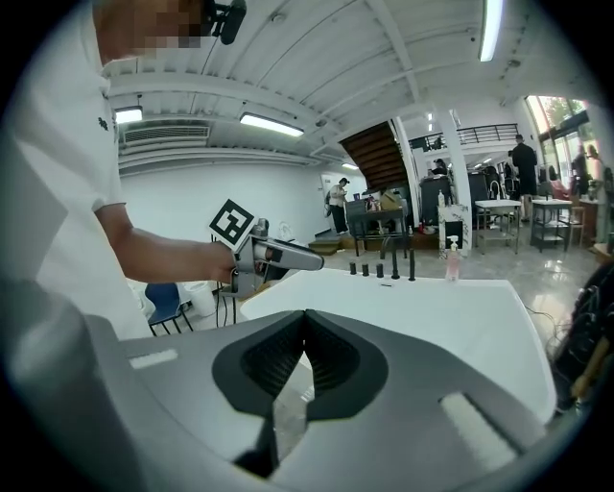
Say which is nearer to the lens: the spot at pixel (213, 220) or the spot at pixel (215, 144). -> The spot at pixel (213, 220).
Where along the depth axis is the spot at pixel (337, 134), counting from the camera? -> 3.04 meters.
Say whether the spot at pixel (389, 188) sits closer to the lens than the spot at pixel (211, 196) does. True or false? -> False.
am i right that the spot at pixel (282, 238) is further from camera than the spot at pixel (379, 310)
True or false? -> True.
